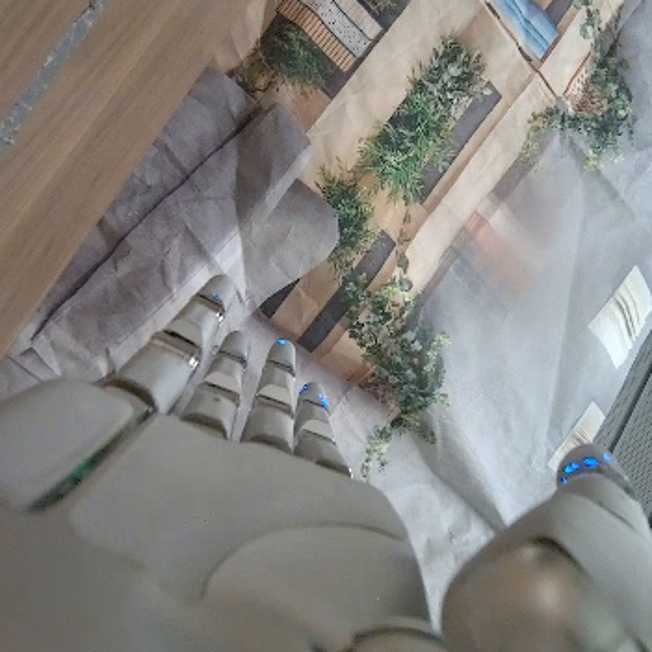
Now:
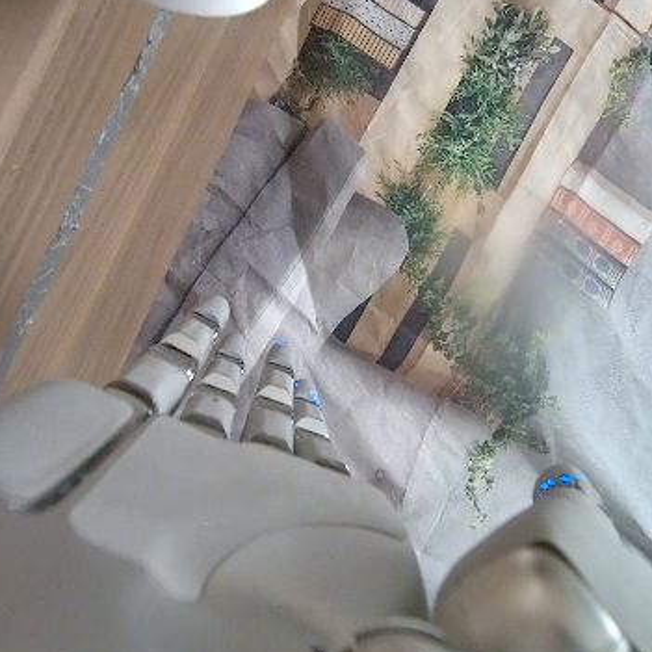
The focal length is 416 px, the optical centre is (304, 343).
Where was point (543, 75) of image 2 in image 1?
[475, 111]
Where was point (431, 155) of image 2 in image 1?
[370, 159]
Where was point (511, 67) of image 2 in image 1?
[449, 98]
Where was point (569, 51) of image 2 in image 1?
[498, 96]
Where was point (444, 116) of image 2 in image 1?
[386, 127]
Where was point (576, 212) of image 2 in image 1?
[485, 237]
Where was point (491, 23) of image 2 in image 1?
[438, 54]
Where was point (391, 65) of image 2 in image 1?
[345, 69]
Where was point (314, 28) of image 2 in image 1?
[279, 16]
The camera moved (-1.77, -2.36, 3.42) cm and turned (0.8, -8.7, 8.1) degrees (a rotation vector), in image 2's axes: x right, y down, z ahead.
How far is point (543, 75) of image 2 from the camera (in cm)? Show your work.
Match in image 1: (475, 111)
Lens distortion: small, but non-square pixels can throw off triangulation
Estimated depth ≈ 55.9 cm
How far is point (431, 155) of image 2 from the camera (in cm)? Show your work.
Match in image 1: (370, 159)
Lens distortion: small, but non-square pixels can throw off triangulation
Estimated depth ≈ 53.5 cm
